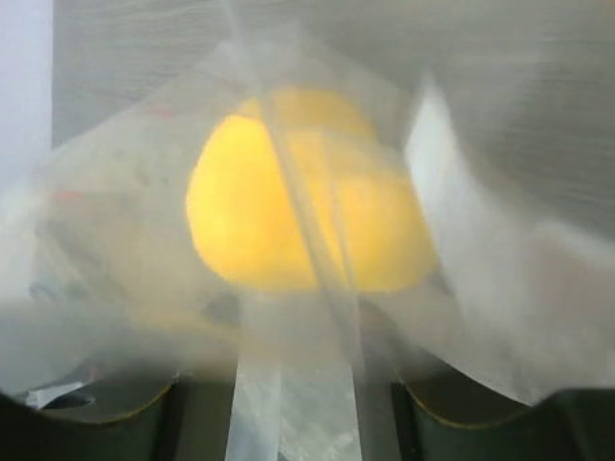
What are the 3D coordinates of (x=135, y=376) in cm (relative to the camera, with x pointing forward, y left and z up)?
(8.8, 2.9, -2.5)

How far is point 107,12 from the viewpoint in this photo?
1.522 feet

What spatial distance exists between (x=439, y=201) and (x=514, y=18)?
6.1cm

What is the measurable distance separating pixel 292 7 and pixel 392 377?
208 mm

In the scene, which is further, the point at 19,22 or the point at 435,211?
the point at 19,22

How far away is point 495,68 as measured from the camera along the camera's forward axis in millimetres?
167

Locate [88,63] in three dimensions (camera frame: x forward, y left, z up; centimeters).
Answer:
(51.5, 21.5, 16.4)

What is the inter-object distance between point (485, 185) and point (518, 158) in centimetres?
1.3

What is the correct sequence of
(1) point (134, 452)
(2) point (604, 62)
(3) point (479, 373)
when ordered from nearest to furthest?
(1) point (134, 452) → (2) point (604, 62) → (3) point (479, 373)

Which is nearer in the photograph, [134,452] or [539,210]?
[134,452]

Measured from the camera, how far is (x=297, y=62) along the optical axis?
245mm

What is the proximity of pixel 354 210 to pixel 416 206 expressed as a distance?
2.3 centimetres

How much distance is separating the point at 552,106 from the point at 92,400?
142 millimetres

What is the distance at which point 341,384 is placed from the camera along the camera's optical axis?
0.227m

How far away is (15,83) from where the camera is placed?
0.674 metres

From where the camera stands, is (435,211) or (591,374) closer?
(591,374)

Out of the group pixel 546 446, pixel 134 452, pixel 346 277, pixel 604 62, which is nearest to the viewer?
pixel 546 446

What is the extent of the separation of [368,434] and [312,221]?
0.333ft

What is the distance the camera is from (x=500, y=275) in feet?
0.542

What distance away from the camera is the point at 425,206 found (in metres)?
0.187

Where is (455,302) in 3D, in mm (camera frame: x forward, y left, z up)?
(177, -50, -25)

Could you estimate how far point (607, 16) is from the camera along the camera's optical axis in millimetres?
140

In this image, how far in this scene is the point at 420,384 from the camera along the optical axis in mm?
85
